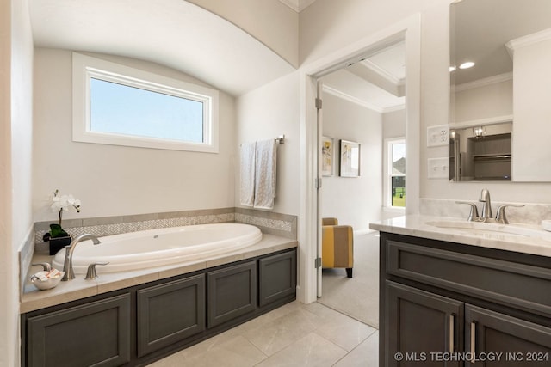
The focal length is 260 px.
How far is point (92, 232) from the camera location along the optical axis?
238cm

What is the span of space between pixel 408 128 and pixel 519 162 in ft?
1.94

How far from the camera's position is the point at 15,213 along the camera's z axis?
3.86ft

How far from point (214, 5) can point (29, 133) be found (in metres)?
1.61

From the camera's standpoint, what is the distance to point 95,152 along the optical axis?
243 cm

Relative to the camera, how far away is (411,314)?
1.19 m

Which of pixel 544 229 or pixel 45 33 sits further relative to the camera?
pixel 45 33

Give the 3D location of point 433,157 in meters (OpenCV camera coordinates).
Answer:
(0.98, -0.16, 1.61)

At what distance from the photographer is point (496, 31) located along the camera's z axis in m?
1.45

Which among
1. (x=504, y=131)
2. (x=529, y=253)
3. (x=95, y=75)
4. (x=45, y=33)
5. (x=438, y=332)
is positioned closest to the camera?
(x=529, y=253)

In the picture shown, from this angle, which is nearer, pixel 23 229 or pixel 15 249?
pixel 15 249

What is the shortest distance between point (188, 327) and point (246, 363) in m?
0.48

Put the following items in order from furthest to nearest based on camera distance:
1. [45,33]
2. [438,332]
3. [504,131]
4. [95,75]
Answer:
[95,75] → [45,33] → [504,131] → [438,332]

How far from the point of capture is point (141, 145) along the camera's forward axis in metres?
2.68

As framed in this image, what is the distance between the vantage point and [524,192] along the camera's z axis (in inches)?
52.2

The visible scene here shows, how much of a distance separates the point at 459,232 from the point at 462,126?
31.2 inches

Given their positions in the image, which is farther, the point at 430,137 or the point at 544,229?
the point at 430,137

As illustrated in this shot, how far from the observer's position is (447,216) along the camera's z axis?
1.54 m

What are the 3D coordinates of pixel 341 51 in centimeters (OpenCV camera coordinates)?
(55, -110, 218)

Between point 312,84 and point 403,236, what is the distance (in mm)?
1786

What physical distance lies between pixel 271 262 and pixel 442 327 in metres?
1.45

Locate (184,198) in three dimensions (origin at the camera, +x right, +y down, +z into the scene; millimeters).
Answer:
(-1038, 167, 2973)

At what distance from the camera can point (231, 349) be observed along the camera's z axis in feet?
5.92
